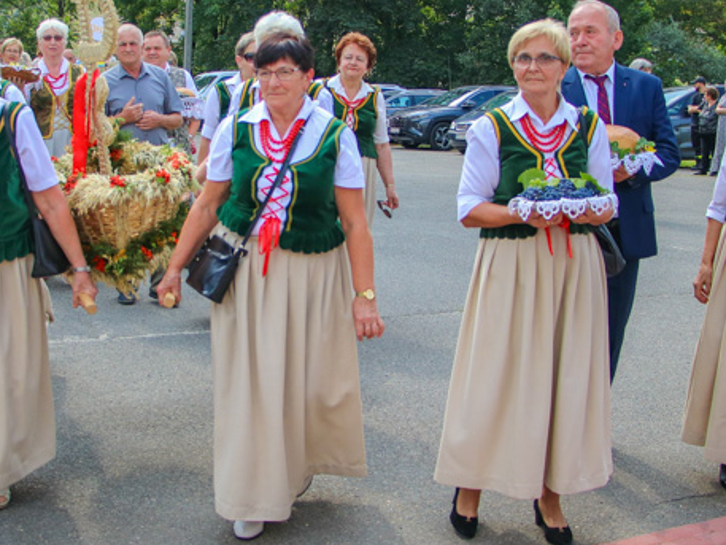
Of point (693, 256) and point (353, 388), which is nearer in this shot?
point (353, 388)

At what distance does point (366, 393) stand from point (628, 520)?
6.33 ft

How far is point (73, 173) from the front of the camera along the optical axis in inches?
192

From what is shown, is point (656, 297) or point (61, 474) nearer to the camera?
point (61, 474)

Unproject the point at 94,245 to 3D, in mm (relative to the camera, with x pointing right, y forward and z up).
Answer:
(-1270, 4575, 127)

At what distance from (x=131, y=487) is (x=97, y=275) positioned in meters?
1.01

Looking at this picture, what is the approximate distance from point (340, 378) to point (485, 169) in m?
1.08

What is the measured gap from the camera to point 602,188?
13.2 ft

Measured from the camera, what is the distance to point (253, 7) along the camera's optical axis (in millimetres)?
39506

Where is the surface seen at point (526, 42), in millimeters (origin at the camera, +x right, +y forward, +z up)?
(652, 3959, 924)

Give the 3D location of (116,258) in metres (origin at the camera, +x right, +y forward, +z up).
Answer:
(-1.17, 4.61, 0.07)

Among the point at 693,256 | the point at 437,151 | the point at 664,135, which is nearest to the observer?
the point at 664,135

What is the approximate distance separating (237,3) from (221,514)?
37766 mm

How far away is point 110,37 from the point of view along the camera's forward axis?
16.2ft

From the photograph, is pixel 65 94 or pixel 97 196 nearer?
pixel 97 196

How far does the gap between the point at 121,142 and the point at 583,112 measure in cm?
246

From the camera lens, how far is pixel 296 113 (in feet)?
13.3

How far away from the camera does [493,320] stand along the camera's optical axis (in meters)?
4.10

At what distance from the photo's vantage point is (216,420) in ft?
13.5

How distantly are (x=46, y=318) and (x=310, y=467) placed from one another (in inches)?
56.8

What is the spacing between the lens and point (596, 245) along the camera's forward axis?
418 cm

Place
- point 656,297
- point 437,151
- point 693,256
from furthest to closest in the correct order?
point 437,151 > point 693,256 > point 656,297

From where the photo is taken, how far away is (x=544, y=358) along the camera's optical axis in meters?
4.07
